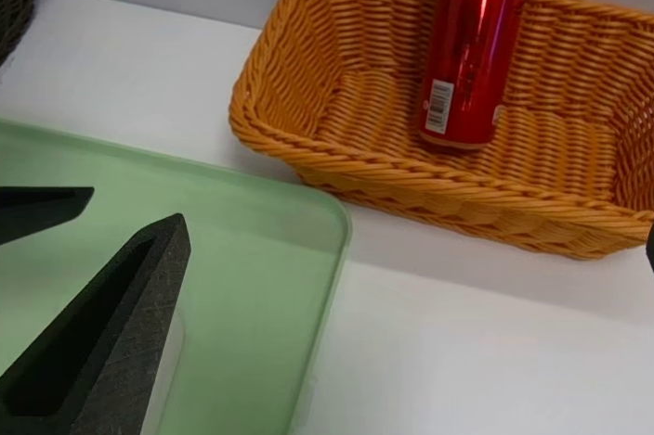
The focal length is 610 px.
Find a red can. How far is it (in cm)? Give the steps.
Location: (452, 72)
Edge pixels: (434, 24), (514, 38)
Size in pixels = sqrt((514 - 434)^2 + (38 - 24)^2) = 81 px
Actual size: about 5.4 cm
Distance = focal length * actual size / size in pixels = 610 * 5.4 / 81 = 40.7 cm
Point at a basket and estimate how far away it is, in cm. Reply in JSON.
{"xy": [601, 159], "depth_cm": 45.5}
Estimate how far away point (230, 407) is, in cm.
35.0
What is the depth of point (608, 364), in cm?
38.0
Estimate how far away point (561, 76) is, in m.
0.461
